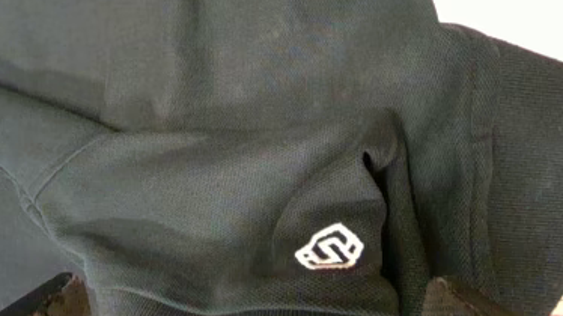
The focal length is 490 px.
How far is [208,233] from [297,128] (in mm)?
55

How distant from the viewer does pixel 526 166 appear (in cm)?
17.8

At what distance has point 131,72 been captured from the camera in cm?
22.3

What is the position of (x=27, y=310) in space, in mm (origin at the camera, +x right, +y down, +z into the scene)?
(-39, 23, 74)

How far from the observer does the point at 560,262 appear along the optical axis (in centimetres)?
18.0

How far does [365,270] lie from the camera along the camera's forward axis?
17.1 cm

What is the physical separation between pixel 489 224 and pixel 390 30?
8.0 cm

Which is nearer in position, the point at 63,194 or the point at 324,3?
the point at 324,3

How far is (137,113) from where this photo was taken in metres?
0.223

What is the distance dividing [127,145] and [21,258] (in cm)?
9.8

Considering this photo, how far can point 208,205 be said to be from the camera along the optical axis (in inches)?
7.70

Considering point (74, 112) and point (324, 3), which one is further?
point (74, 112)

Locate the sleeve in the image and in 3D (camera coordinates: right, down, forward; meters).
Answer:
[500, 157], at (0.078, -0.001, 0.179)

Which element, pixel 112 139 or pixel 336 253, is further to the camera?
pixel 112 139

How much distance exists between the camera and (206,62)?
8.35 inches

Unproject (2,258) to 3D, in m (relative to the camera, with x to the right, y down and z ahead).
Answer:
(-0.152, 0.054, 0.260)

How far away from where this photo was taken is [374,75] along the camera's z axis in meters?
0.191

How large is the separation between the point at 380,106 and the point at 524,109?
0.164ft
